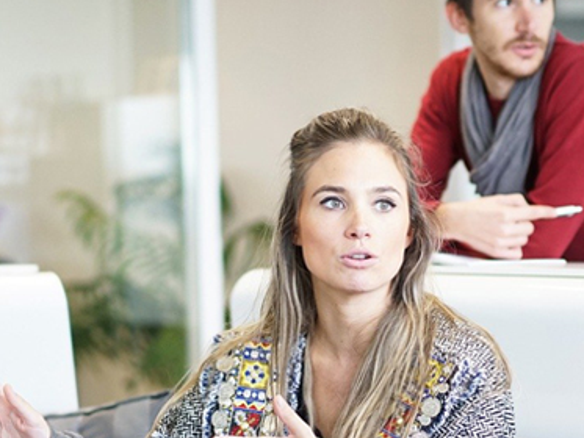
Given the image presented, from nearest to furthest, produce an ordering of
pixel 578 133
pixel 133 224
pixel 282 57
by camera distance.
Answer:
1. pixel 578 133
2. pixel 133 224
3. pixel 282 57

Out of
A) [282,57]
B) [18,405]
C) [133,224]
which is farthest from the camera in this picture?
[282,57]

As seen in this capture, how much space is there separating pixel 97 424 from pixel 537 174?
99 cm

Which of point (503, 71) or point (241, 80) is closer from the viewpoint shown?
point (503, 71)

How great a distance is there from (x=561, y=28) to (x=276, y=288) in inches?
120

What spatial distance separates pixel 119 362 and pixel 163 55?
3.07 feet

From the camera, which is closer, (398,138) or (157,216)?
(398,138)

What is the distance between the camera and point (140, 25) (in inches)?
189

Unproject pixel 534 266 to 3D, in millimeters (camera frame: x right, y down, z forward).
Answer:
(397, 78, 2620)

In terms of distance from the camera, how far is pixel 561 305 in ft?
7.96

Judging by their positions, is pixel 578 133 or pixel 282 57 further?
pixel 282 57

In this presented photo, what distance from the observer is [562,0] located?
5.10 meters

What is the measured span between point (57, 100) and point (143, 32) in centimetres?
35

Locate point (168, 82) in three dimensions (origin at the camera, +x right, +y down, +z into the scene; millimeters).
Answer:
(-375, -415, 4850)

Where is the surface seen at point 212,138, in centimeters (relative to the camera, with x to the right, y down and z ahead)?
(-24, -25, 487)

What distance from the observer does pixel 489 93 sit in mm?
3221

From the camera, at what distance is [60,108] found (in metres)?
4.68

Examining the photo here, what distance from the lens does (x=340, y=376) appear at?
2.17m

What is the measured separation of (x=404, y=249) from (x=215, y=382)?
0.32 metres

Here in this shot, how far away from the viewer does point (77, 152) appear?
4701 mm

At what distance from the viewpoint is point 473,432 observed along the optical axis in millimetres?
1976

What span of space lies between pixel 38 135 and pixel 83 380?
0.75m
